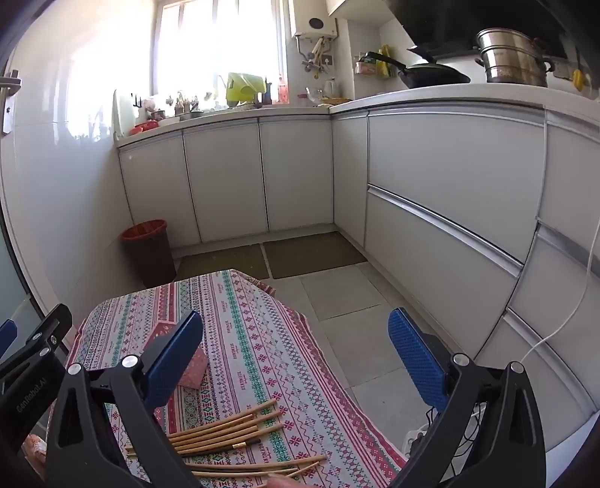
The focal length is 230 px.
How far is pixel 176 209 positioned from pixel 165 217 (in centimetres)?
8.6

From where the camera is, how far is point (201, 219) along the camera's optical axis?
119.4 cm

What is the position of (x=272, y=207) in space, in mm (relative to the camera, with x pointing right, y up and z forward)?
(-133, 228, 1267)

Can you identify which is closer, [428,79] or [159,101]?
[428,79]

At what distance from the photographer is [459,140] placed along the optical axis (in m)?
0.419

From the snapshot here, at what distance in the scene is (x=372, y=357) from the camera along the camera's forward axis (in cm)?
63.6

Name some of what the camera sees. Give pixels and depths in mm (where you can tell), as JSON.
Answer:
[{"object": "chopsticks", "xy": [233, 436], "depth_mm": 240}, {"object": "holder", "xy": [193, 366]}, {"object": "tiled floor", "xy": [345, 300], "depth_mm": 890}, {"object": "white cable", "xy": [555, 330]}]

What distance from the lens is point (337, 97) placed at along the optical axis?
1409 millimetres

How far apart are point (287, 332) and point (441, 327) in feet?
1.671

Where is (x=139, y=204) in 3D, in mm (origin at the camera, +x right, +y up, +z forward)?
(-866, 240, 1049)

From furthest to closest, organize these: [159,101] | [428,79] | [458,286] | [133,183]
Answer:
[159,101]
[133,183]
[428,79]
[458,286]

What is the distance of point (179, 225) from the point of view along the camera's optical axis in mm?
1171

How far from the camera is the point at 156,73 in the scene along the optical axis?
1.168 metres

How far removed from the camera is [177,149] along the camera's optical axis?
0.990m

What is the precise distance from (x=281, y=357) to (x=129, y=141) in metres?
1.234

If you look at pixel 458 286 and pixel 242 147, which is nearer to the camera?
pixel 458 286

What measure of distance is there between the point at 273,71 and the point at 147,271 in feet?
5.323

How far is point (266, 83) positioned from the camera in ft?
4.318
